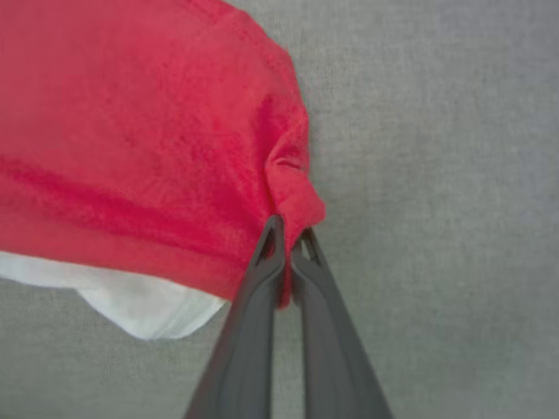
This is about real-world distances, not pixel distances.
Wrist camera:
est. distance pixel (357,99) to pixel (555,187): 10.9 cm.
range to pixel (357,99): 14.4 cm.
more distant: pixel (91,336) or pixel (14,265): Pixel (91,336).
distance from camera to pixel (3,399): 15.4 cm.
pixel (14,265) distance from pixel (91,336): 5.2 cm.
pixel (191,148) camera distance: 14.0 cm.
pixel (555,187) depth: 13.5 cm.
